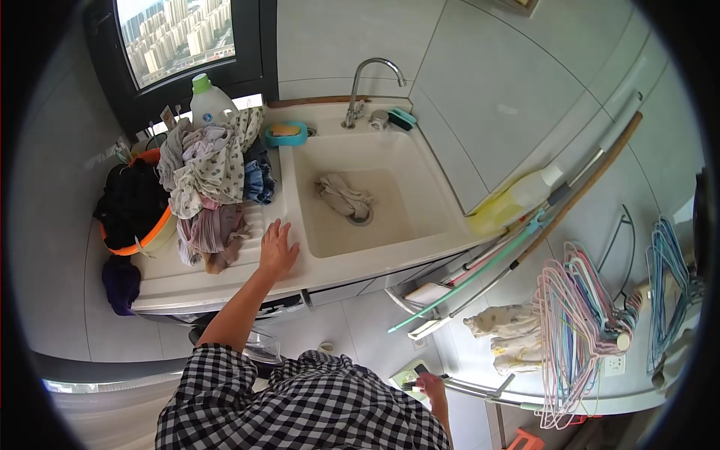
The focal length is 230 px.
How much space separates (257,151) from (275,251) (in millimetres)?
318

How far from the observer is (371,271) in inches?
24.23

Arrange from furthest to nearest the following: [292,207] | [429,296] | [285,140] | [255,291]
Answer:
[429,296]
[285,140]
[292,207]
[255,291]

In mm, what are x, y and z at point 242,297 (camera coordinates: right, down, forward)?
(-226, 139, 384)

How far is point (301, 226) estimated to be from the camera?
0.58 meters

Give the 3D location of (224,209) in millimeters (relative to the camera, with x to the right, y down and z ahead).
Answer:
(-336, -37, 497)

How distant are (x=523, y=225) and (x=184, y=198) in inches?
36.76

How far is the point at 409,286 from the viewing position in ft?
4.56

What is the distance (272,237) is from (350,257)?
0.664ft

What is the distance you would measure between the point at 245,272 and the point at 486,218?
2.211 ft

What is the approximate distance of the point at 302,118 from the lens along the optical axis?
0.74 metres

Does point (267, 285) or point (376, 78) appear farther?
point (376, 78)

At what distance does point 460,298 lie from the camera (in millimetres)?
991

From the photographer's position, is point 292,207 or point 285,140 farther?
point 285,140

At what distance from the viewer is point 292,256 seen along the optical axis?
498 mm

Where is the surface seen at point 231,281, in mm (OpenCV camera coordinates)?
(-324, 143, 501)

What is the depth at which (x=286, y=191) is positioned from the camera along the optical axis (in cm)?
62.9

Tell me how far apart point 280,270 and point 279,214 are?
186mm

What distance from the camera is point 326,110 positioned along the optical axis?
2.435 feet

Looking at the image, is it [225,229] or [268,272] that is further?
[225,229]

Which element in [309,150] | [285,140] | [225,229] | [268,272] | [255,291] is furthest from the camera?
[309,150]

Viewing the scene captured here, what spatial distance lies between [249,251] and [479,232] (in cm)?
65.2

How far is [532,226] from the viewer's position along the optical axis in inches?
21.59
